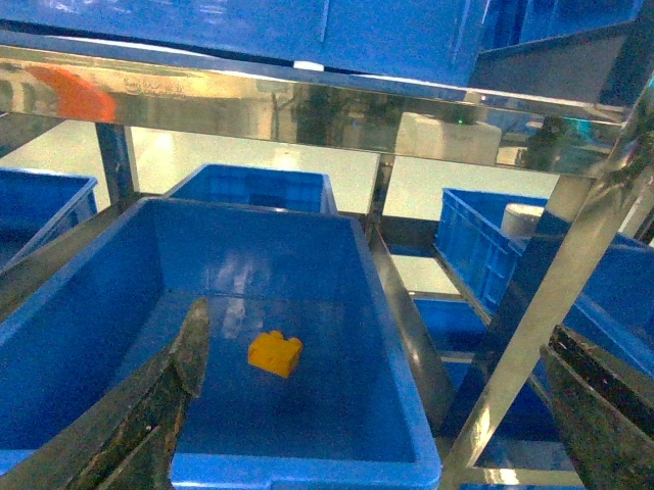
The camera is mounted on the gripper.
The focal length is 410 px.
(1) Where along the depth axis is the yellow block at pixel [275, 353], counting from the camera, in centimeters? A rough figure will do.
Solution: About 57 cm.
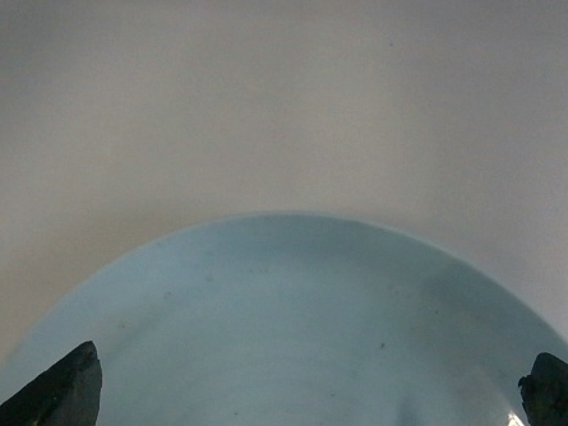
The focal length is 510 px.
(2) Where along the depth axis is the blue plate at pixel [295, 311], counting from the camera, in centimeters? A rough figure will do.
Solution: About 16 cm.
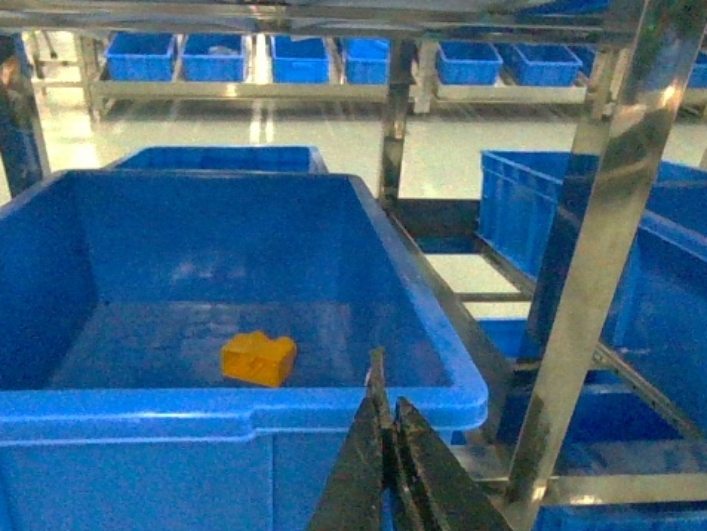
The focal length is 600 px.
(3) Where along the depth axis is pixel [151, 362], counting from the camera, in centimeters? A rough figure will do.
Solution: About 62 cm.
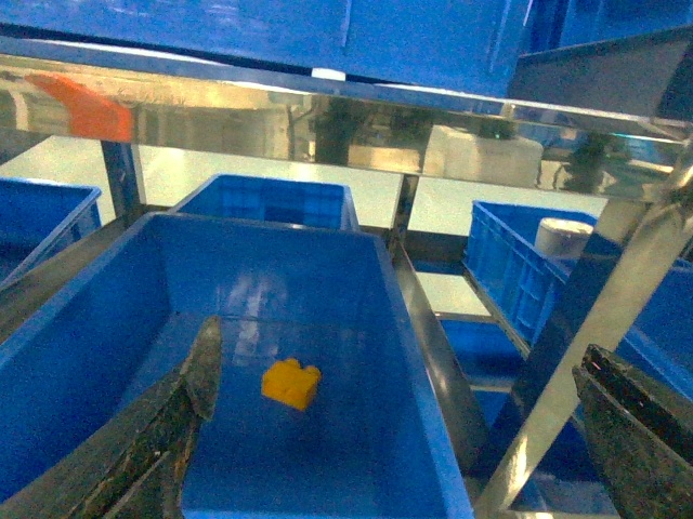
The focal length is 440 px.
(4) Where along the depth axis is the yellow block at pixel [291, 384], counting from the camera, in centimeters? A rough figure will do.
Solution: About 56 cm.
